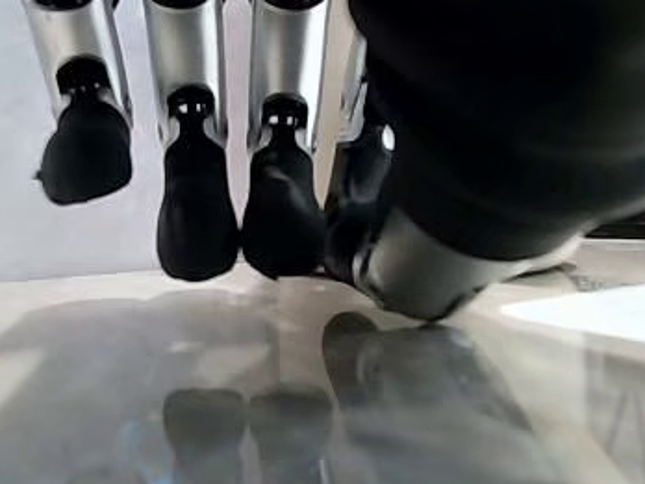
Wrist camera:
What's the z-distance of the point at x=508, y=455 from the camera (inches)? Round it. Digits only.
3
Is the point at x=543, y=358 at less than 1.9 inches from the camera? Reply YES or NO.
NO.
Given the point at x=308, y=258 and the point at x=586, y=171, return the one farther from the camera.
point at x=308, y=258
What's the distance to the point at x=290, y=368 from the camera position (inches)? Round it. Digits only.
5
